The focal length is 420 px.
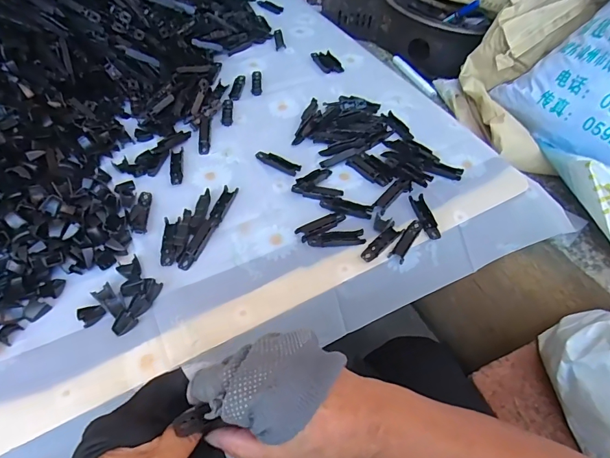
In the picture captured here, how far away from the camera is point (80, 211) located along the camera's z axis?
1.572 ft

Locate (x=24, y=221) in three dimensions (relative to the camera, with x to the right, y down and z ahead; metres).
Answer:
(-0.309, -0.008, 0.462)

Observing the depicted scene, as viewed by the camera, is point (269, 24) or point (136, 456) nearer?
point (136, 456)

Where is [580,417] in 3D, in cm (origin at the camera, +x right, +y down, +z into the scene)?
(30.8, 21.1, 46.8)

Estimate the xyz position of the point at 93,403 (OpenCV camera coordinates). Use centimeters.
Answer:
(-18.7, 15.4, 37.0)

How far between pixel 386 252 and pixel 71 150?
1.375 feet

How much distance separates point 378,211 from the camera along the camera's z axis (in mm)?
514

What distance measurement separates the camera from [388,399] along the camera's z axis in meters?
0.29

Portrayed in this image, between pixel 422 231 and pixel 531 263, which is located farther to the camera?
pixel 531 263

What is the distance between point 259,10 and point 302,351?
74.6 centimetres

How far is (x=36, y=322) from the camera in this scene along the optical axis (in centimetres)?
41.2

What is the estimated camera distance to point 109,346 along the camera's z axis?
0.40 meters

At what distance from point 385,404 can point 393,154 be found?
353 mm

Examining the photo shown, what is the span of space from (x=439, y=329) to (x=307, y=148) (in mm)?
579

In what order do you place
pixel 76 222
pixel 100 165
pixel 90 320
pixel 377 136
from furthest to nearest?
pixel 377 136 > pixel 100 165 > pixel 76 222 > pixel 90 320

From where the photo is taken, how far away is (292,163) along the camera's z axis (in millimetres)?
554

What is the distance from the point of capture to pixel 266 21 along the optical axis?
2.632ft

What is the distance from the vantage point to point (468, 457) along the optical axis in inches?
10.95

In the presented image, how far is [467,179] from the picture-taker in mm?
550

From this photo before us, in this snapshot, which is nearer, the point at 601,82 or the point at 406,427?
the point at 406,427

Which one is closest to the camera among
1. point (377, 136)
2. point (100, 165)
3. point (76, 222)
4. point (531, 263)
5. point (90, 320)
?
point (90, 320)

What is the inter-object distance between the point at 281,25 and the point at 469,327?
70.1 centimetres

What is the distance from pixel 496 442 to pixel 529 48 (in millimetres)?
716
